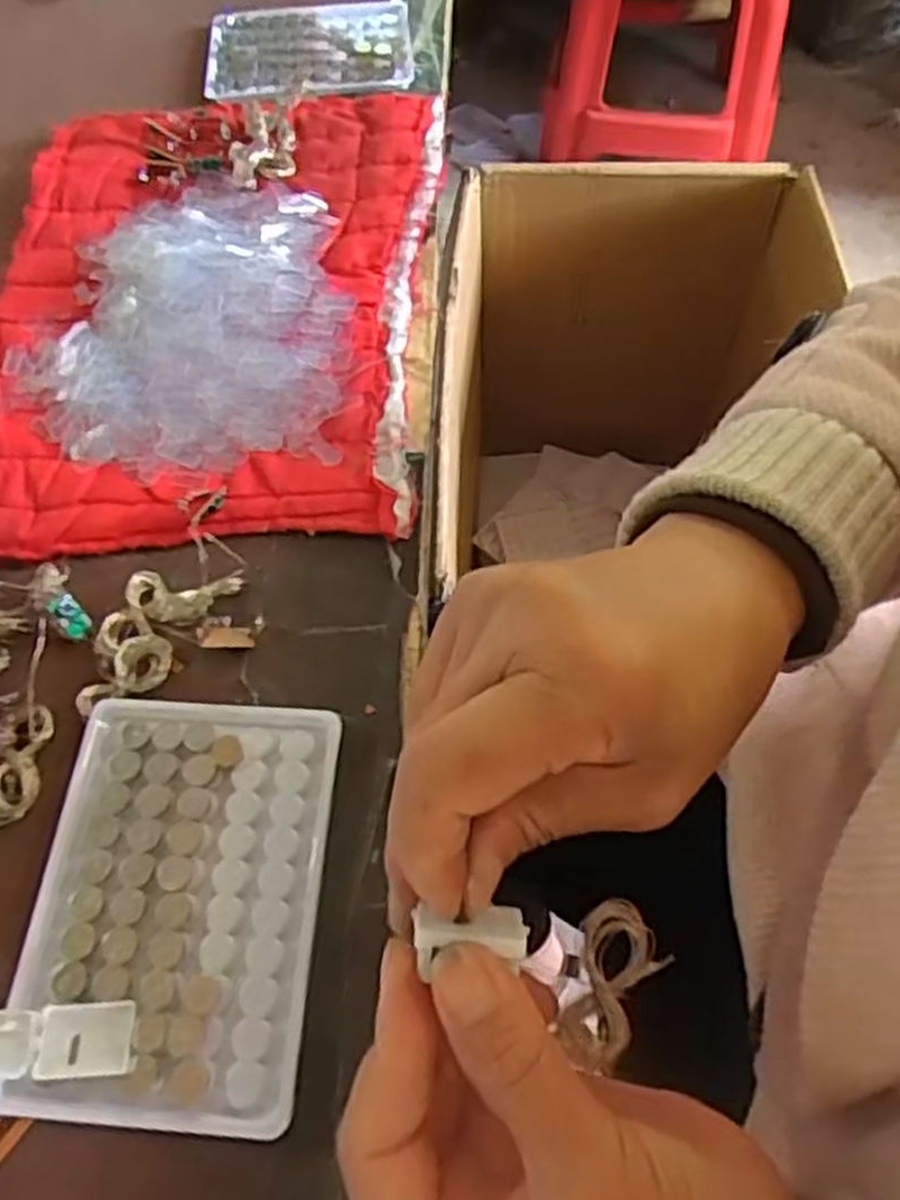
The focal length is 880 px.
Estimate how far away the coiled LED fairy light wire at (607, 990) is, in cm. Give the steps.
Edges: (639, 911), (567, 1054)
Physical size ≈ 4.3 cm
Size in pixels = √((639 − 567)² + (1054 − 911)²) = 160 px
Distance from the camera = focal length × physical size / size in pixels = 880 × 4.3 / 160 = 23.6 cm
